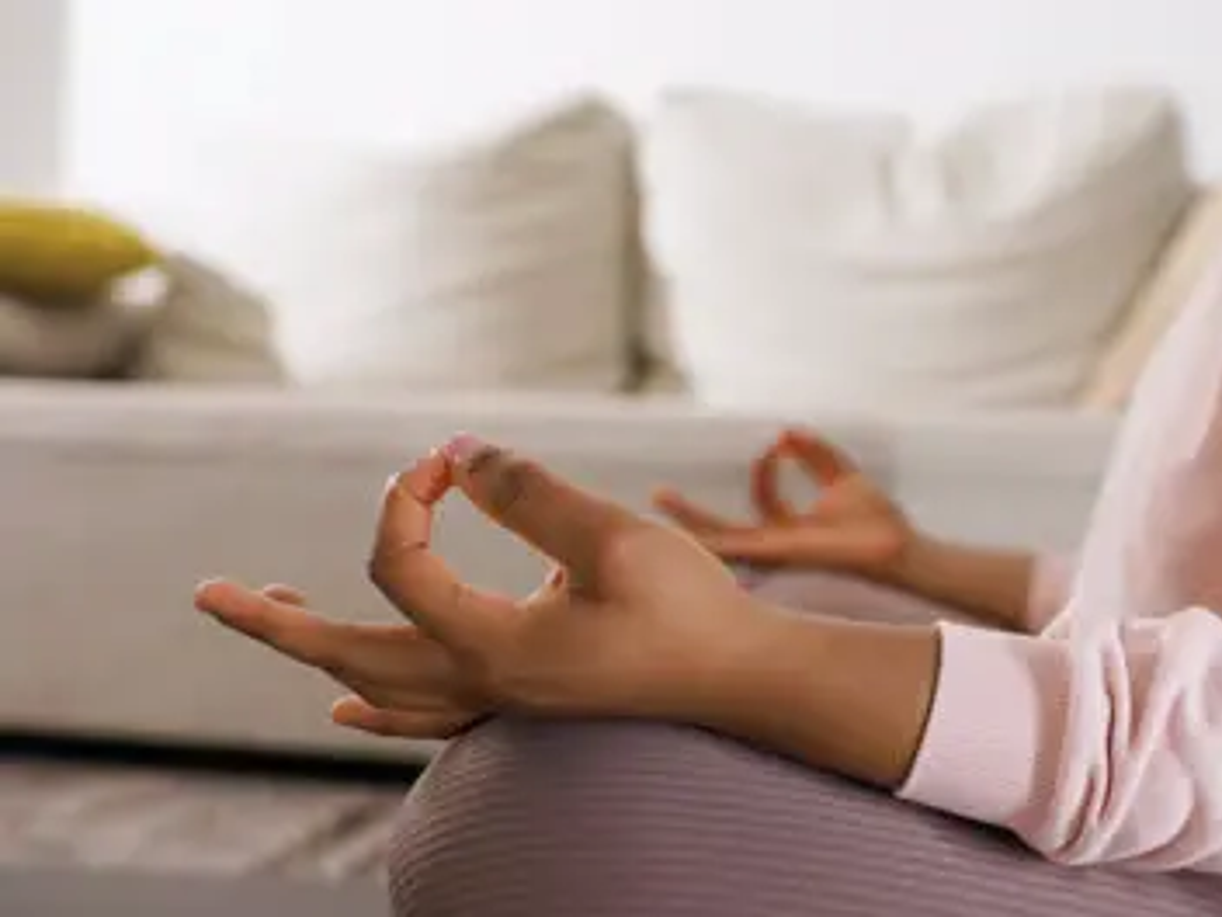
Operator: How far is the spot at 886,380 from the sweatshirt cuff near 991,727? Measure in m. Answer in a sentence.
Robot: The spot at 886,380 and the sweatshirt cuff near 991,727 sit about 2.28 meters from each other.
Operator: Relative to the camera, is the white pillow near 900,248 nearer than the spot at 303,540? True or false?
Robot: False
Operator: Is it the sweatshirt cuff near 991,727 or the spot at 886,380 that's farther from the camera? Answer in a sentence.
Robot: When the sweatshirt cuff near 991,727 and the spot at 886,380 are compared by camera distance, the farther is the spot at 886,380.
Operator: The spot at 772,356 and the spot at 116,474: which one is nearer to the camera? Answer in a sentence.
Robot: Depth-wise, of the spot at 772,356 and the spot at 116,474, the nearer is the spot at 116,474.
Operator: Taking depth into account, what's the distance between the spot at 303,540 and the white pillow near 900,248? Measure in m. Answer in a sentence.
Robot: The segment joining the spot at 303,540 and the white pillow near 900,248 has a length of 0.76 meters.
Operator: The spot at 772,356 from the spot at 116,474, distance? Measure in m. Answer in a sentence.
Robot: Taking depth into account, the spot at 772,356 and the spot at 116,474 are 0.75 meters apart.
